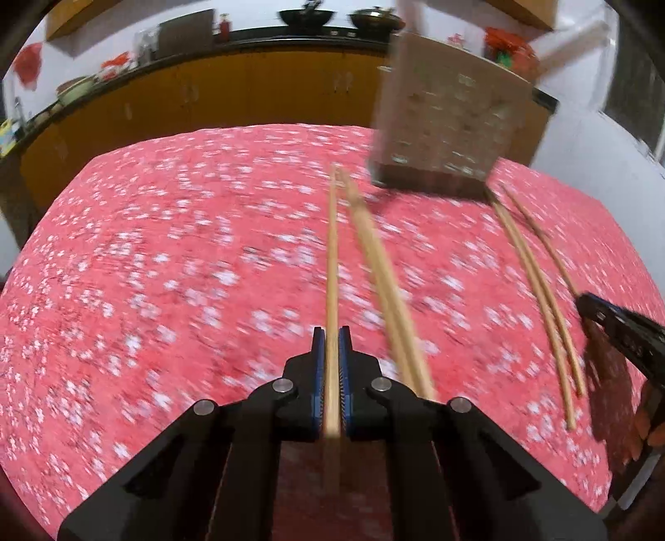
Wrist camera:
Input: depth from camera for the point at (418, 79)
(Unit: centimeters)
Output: 14.3 centimeters
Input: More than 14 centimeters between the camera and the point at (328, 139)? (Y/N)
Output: Y
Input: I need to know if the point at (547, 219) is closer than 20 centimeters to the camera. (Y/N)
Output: N
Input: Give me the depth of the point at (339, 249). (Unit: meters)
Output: 0.171 meters
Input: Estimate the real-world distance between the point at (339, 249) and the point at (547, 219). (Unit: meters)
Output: 0.294 meters
